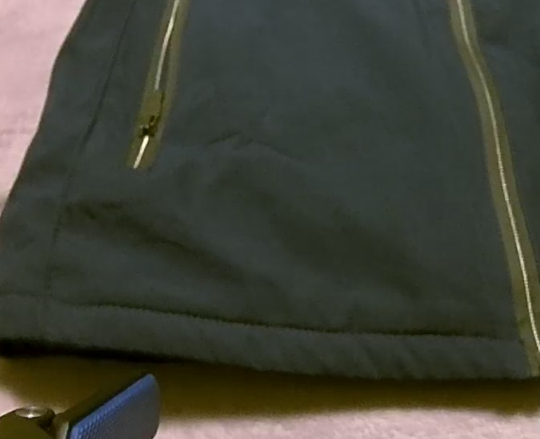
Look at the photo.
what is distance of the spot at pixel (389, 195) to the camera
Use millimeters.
289 millimeters.

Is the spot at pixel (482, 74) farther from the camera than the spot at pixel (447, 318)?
Yes.

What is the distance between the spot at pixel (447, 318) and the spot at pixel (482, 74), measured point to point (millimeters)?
161 millimeters.

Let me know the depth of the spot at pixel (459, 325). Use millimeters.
259 millimeters.

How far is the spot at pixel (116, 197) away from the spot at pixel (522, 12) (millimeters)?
288 millimeters.

